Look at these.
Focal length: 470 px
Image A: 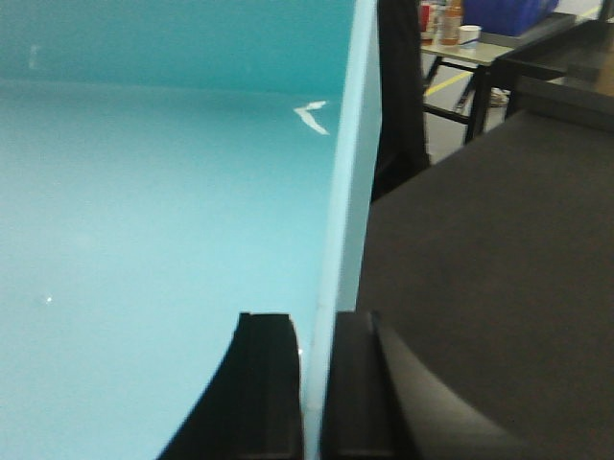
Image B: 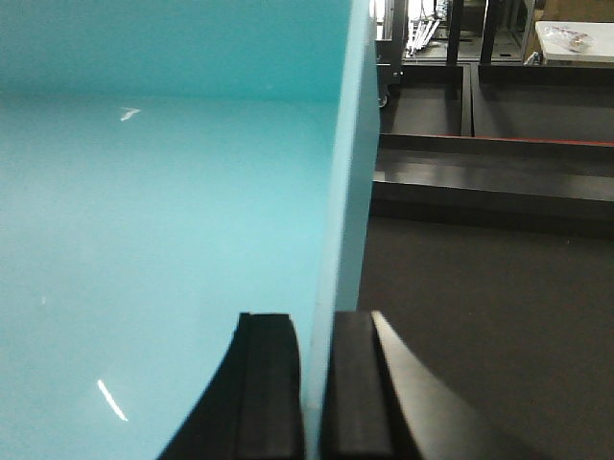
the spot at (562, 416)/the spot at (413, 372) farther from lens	the spot at (562, 416)
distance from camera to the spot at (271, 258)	8.3 inches
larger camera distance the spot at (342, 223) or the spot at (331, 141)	the spot at (331, 141)
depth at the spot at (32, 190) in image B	9.4 inches
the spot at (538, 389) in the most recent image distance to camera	22.8 inches
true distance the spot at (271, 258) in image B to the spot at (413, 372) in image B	5.1 inches
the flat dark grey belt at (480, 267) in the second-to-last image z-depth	25.5 inches
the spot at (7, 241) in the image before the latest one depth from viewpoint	8.4 inches
